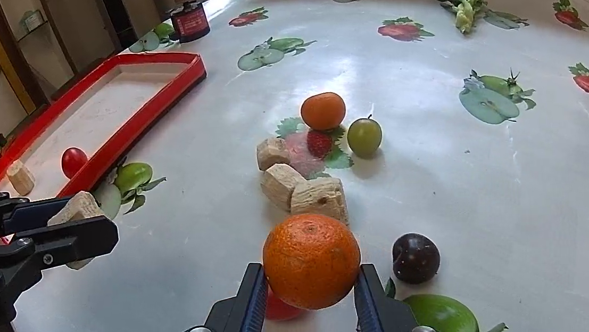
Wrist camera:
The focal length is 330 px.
The width across the orange works out to 3 cm.
The photo places the dark plum at a depth of 16 cm.
